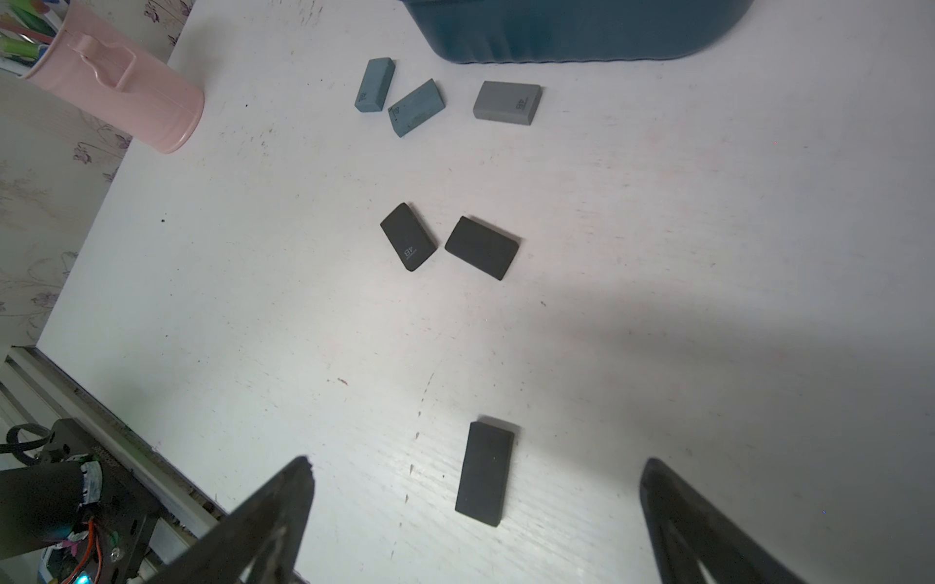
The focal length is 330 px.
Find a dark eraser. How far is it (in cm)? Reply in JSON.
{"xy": [482, 489], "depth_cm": 17.9}
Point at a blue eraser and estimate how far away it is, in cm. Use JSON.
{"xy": [378, 76], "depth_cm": 28.8}
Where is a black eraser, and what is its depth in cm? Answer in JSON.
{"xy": [414, 246], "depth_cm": 23.2}
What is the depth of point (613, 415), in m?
0.173
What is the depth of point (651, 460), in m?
0.092
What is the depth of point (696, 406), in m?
0.161
